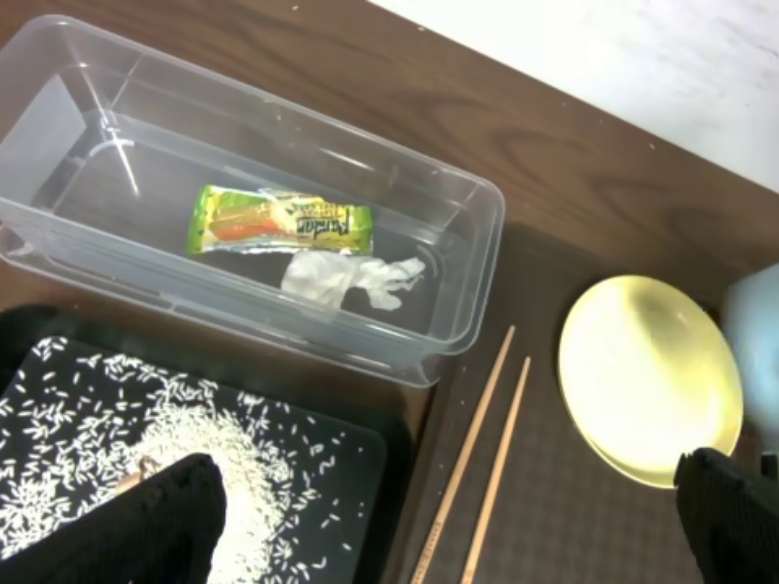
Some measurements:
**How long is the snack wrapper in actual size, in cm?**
roughly 13.3 cm

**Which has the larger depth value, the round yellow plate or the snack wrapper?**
the round yellow plate

